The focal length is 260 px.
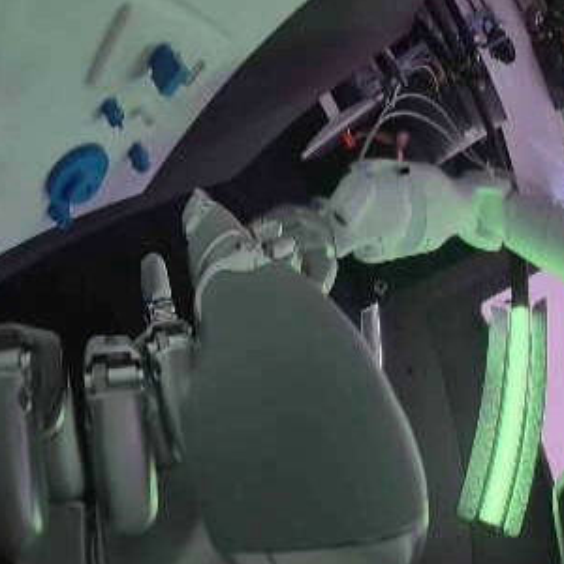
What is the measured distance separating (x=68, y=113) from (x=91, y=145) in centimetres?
4.6

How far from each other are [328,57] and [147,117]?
0.33m

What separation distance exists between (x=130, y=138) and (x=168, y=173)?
164 mm

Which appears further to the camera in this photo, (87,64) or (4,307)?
(4,307)

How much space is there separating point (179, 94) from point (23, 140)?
0.474ft

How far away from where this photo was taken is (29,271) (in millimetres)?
218

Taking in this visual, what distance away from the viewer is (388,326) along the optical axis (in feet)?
8.93

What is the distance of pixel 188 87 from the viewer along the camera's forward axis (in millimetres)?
204

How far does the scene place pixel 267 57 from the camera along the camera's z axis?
261 mm

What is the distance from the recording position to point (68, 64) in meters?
0.09

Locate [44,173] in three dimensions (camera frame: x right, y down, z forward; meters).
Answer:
(-0.180, -0.076, 0.135)

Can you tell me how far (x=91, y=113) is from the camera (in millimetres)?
136

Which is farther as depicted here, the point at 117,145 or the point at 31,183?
the point at 117,145

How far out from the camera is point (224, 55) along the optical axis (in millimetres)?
200

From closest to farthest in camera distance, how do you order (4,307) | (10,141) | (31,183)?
(10,141) → (31,183) → (4,307)

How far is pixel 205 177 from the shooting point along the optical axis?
0.55 metres

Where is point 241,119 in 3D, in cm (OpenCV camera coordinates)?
(-5.7, -21.4, 38.5)

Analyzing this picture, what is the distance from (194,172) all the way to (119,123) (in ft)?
1.04

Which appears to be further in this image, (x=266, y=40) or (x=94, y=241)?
(x=94, y=241)

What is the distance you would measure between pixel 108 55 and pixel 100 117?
2.26 inches

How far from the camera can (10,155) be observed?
0.302 feet

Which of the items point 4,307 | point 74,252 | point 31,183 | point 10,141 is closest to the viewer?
point 10,141

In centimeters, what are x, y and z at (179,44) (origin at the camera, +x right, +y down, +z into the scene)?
(-6.4, -13.9, 14.5)
